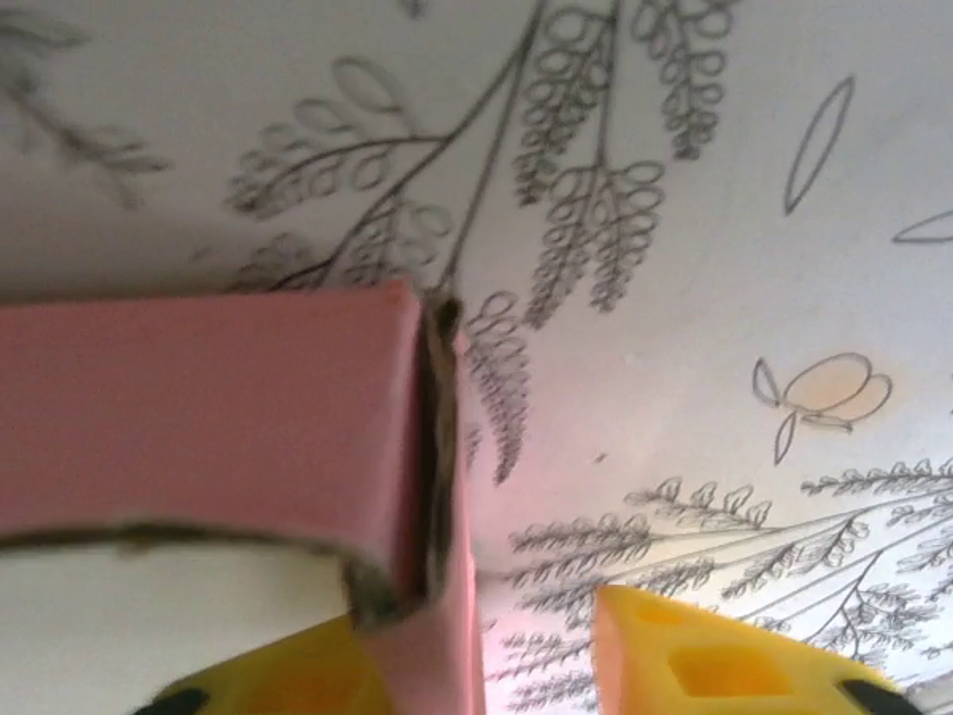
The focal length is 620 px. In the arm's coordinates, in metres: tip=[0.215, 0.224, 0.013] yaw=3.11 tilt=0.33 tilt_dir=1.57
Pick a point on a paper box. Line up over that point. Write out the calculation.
Paper box: pixel (266, 417)
Spot straight below the gripper: (519, 585)
Offset right in the picture ≈ -0.019 m
Offset up in the picture ≈ 0.056 m
Picture right, in the arm's axes = (cos(yaw), sin(yaw)) = (cos(3.11), sin(3.11)) = (-1.000, 0.032)
Picture up, in the arm's axes = (-sin(yaw), cos(yaw)) = (-0.032, -1.000)
Move = offset right * picture right + offset up * picture up = -0.019 * (-1.000, 0.032) + 0.056 * (-0.032, -1.000) = (0.017, -0.057) m
Goal = tip + move = (0.215, 0.224) + (0.017, -0.057) = (0.232, 0.167) m
Length of the move = sqrt(0.017^2 + (-0.057)^2) = 0.059 m
Lined up before the move (within 0.02 m)? 0.059 >= 0.02, so no
